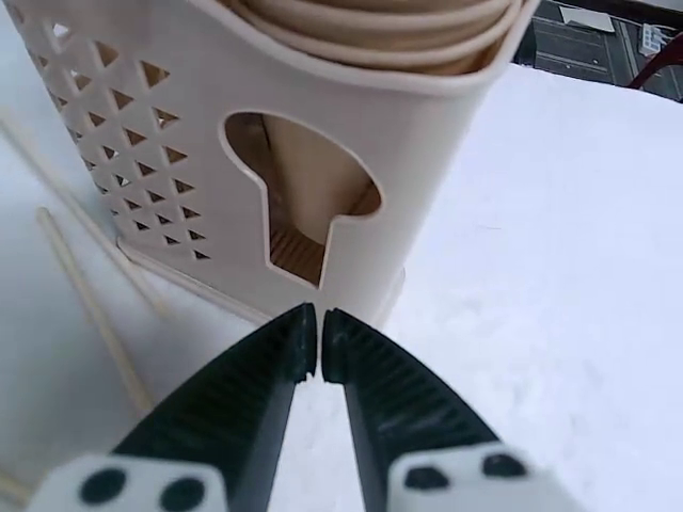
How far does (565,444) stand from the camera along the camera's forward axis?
217mm

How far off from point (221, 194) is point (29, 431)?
0.129 meters

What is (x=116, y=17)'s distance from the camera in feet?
0.394

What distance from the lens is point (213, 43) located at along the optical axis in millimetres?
111

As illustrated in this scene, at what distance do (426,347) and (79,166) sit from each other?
0.216m

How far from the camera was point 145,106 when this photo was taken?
14.3 cm

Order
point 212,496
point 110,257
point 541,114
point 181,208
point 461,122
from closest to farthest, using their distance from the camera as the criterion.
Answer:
point 212,496
point 461,122
point 181,208
point 110,257
point 541,114

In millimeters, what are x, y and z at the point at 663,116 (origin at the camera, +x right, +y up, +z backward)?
(231, 104, -359)

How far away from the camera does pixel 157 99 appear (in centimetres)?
13.8

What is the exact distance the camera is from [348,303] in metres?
0.182

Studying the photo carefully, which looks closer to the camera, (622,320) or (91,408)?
(91,408)

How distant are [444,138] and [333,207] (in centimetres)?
4.8

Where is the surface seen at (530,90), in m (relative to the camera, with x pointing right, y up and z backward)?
(0.132, 0.123, -0.357)

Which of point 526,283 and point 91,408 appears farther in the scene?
point 526,283

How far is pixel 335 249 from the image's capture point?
0.155 meters

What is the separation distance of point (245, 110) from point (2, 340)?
17.1 cm

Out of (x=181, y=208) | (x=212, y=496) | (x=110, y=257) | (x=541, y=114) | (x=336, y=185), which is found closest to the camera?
(x=212, y=496)

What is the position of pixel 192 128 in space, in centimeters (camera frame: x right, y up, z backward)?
(-4.7, 3.7, -14.1)

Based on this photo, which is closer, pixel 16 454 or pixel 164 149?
pixel 164 149

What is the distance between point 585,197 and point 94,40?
0.277 m

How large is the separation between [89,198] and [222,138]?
161mm

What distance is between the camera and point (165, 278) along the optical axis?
0.234 m

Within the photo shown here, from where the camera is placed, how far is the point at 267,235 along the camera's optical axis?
17.1 cm
